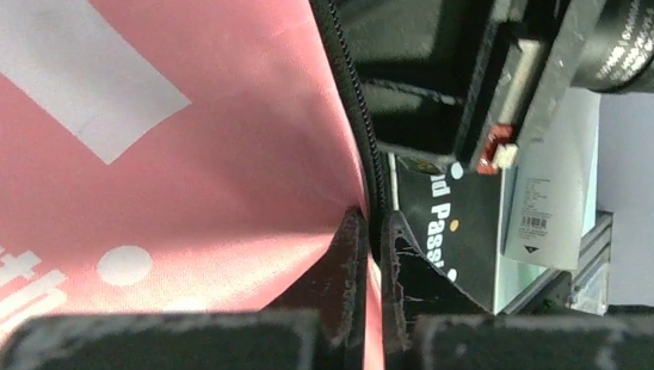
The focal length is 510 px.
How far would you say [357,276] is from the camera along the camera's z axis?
0.09m

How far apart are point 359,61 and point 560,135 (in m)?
0.35

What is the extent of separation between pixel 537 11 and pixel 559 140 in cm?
34.2

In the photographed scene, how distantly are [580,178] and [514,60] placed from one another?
0.34 metres

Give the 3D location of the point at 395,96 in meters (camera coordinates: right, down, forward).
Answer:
(0.023, -0.030, 0.170)

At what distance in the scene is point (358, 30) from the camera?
0.510 feet

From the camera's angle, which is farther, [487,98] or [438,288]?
[487,98]

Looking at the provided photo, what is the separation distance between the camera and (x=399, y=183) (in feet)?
1.01

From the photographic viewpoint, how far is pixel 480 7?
0.14 meters

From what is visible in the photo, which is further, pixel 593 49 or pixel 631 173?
pixel 631 173

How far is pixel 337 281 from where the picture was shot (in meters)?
0.09

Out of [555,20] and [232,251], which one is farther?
[232,251]

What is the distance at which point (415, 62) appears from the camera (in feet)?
0.53

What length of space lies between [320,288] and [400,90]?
94mm

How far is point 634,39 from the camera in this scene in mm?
149

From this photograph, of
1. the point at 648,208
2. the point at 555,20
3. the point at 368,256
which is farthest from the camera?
the point at 648,208

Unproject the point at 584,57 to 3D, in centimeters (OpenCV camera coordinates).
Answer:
(8.1, -4.0, 15.0)

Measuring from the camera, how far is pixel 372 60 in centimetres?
16.2

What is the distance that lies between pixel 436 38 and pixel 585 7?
0.04m

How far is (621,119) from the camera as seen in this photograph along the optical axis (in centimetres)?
71.6

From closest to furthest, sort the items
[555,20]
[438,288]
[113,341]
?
1. [113,341]
2. [438,288]
3. [555,20]

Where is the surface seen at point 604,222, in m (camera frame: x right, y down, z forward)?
(0.416, 0.057, 0.727)
